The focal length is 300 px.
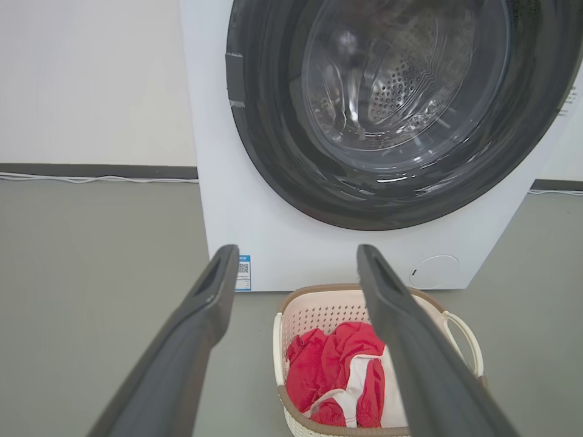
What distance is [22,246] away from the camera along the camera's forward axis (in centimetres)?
76.5

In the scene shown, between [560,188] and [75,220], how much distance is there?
171.3 cm

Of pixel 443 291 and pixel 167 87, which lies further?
pixel 167 87

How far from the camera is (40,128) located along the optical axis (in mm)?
946

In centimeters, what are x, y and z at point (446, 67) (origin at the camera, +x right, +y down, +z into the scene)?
(23.9, -23.5, 44.0)

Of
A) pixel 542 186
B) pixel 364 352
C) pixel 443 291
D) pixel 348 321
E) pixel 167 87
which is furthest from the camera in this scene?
pixel 542 186

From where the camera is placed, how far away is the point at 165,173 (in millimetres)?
1041

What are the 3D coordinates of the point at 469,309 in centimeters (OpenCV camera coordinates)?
(41.6, 21.3, 68.0)

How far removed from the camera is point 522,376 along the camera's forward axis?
0.559 m

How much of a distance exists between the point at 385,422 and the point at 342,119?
0.472 metres

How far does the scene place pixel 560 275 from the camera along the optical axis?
2.548 feet

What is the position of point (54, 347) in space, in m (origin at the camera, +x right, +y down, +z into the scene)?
(-0.447, 0.244, 0.563)

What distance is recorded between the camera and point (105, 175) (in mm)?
1053

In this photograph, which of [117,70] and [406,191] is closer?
[406,191]

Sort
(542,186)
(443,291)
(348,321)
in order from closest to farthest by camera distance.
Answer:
(348,321) < (443,291) < (542,186)

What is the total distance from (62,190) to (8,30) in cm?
46.3

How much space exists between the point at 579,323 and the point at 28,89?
161.1 cm

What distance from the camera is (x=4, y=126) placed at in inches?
36.98

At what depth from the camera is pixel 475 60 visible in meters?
0.426

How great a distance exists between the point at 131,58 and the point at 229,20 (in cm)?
63.7

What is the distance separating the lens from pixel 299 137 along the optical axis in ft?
1.519

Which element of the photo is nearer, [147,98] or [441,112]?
[441,112]

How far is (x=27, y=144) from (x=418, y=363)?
4.323ft
